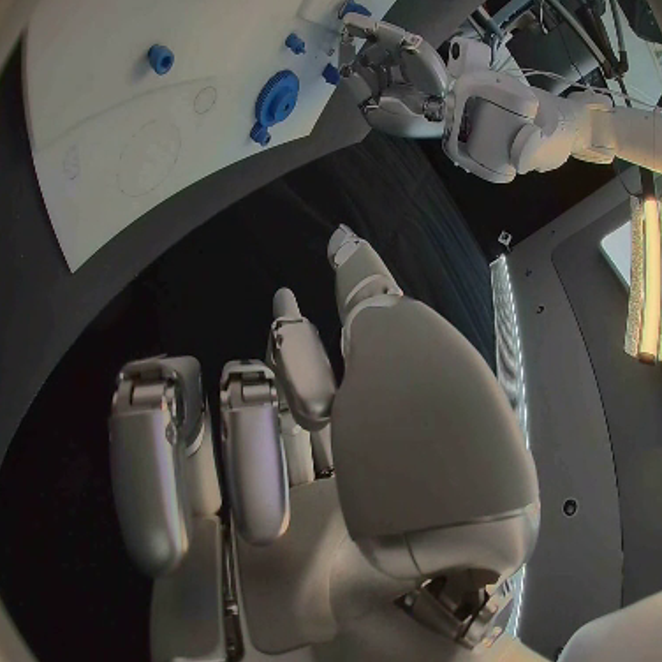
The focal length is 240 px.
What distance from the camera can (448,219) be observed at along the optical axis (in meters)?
1.939

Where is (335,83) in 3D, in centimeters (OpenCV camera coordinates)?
(0.0, -27.1, 25.8)

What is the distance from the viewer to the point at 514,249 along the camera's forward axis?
216.7 centimetres

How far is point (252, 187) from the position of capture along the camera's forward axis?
388mm

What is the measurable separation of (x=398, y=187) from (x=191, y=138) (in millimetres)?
1582

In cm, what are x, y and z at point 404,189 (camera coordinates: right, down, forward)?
(51.2, -82.1, 153.7)

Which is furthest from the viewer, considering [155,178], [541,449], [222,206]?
[541,449]

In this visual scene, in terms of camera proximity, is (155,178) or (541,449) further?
(541,449)

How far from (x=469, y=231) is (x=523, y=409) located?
174.2 cm

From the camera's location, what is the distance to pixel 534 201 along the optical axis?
1871mm

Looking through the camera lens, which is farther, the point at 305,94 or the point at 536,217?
the point at 536,217

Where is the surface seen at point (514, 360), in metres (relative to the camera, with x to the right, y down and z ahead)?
(1.369, 0.170, 1.430)

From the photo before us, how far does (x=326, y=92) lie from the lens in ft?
0.990

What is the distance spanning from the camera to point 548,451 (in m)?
0.886

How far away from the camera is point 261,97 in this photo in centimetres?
20.5

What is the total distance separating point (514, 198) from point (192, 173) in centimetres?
297.7

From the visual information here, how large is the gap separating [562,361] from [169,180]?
1888 millimetres

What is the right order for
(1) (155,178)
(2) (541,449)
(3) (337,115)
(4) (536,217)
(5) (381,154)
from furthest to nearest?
(4) (536,217) > (5) (381,154) > (2) (541,449) > (3) (337,115) > (1) (155,178)

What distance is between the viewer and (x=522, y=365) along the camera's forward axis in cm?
135.2

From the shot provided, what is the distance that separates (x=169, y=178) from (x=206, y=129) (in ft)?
0.172

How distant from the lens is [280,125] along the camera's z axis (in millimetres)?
290

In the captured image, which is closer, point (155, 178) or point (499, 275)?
point (155, 178)

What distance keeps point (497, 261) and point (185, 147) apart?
120.29 inches
